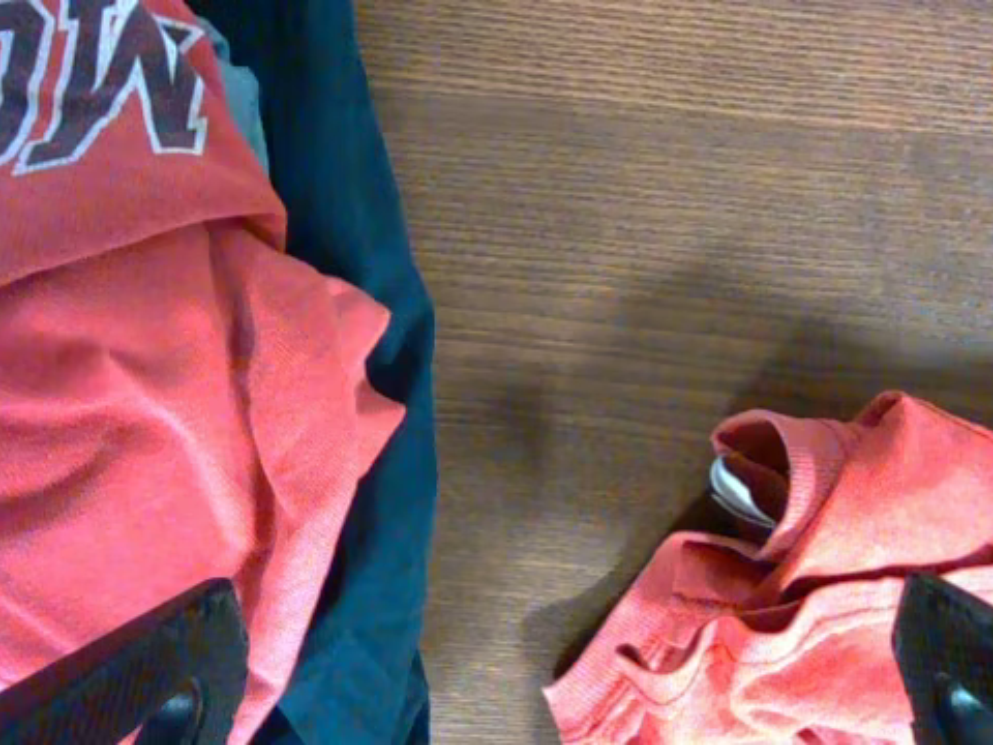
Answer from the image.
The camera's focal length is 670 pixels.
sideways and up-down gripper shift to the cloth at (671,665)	0.030 metres to the right and 0.100 metres down
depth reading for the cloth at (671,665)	0.207 metres
